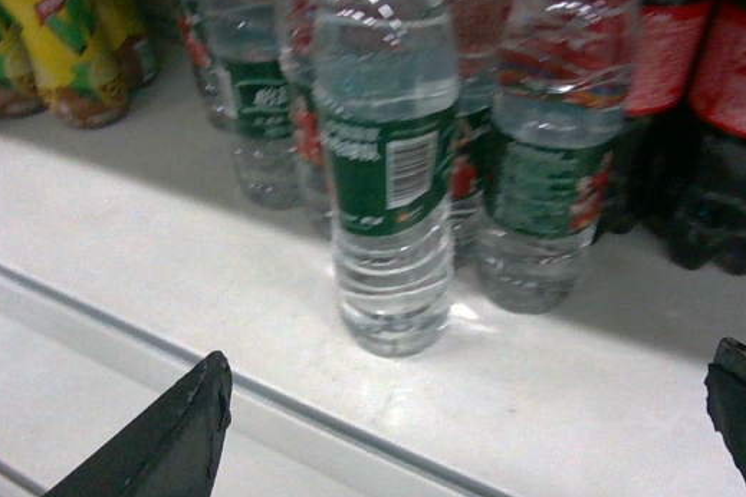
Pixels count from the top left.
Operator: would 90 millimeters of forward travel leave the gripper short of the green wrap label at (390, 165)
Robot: yes
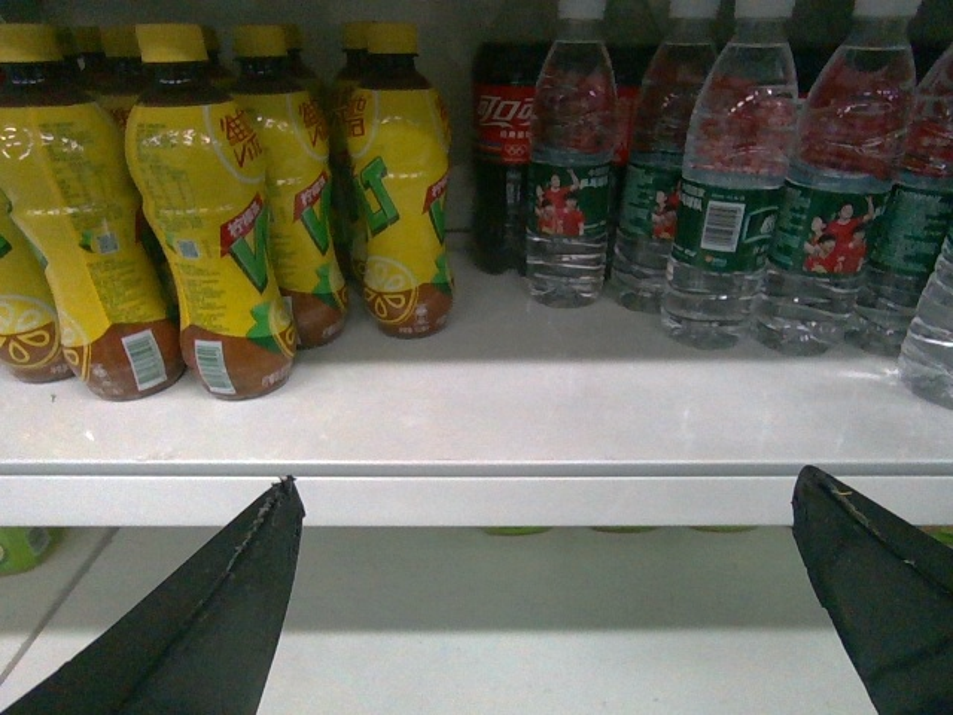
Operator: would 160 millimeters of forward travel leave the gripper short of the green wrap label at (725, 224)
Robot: yes
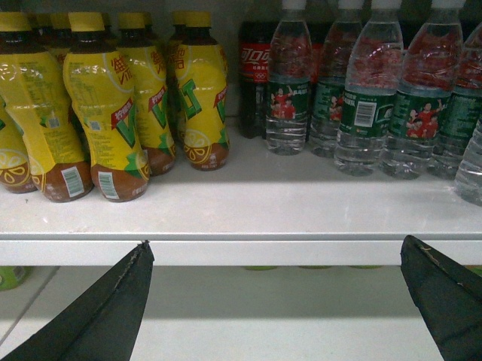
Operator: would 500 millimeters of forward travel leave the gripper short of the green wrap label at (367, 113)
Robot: no
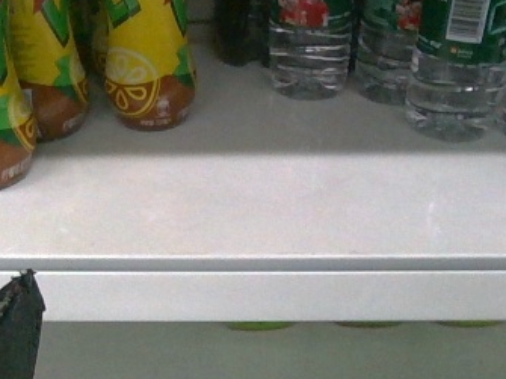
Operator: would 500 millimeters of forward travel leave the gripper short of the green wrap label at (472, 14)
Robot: no
